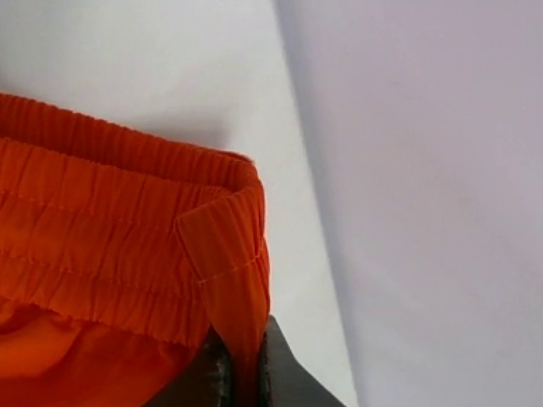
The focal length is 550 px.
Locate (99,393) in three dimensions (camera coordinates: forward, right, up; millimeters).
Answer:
(160, -51, -56)

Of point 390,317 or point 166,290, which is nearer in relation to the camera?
point 166,290

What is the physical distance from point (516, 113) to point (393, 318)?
283 mm

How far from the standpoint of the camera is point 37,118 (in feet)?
0.56

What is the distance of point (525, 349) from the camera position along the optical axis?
41.1cm

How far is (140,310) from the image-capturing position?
16.3 centimetres

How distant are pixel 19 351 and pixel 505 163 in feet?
0.83

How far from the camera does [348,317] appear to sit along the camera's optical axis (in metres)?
0.58

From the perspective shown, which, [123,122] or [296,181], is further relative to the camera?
[296,181]

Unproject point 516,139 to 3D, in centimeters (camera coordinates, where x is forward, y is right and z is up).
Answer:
(28.9, 12.3, 3.2)

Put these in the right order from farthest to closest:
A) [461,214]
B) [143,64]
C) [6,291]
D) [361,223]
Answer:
[361,223] > [461,214] > [143,64] > [6,291]

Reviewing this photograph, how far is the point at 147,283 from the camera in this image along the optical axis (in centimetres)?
16.4

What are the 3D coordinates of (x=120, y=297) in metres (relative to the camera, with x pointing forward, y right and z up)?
(0.163, -0.045, -0.028)

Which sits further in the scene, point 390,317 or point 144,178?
point 390,317

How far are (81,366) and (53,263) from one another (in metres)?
0.03

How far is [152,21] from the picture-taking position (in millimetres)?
278

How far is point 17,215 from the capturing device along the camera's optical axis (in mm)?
164

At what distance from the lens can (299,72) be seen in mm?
365

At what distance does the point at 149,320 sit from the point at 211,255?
52 millimetres

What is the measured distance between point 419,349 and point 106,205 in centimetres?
43.1

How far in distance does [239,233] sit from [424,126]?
228 millimetres

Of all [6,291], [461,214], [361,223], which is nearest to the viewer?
[6,291]

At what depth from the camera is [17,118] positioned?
17.1 cm
